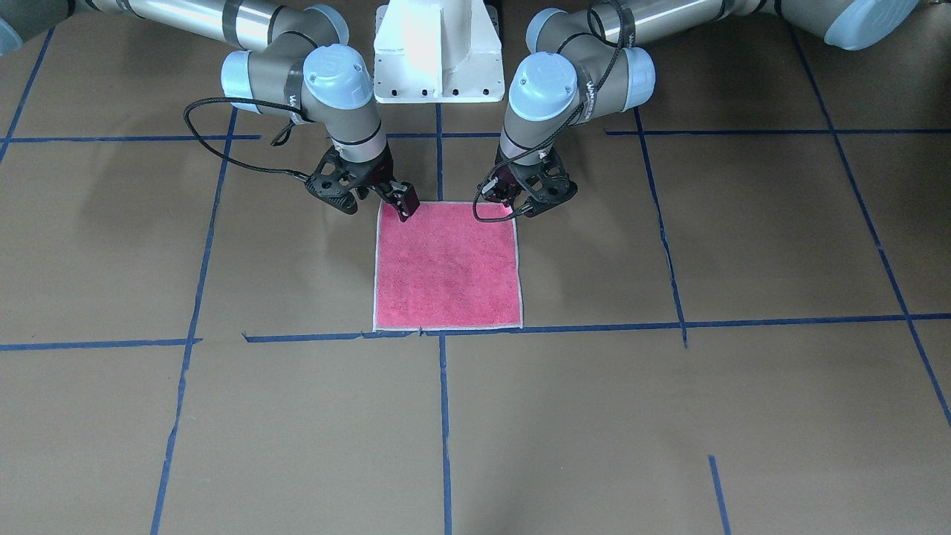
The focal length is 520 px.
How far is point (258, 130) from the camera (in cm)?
97.3
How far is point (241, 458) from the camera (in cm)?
74.7
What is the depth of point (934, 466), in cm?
77.9
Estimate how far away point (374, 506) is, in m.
0.72
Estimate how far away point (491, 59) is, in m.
1.06
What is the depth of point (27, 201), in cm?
89.2
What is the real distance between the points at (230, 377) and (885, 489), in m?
0.99
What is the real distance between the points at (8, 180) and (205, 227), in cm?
36.9
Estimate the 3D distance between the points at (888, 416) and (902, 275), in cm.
26.7
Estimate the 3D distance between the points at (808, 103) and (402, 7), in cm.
84.8
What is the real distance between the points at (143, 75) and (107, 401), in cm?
64.0
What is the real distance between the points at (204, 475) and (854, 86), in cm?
141.5
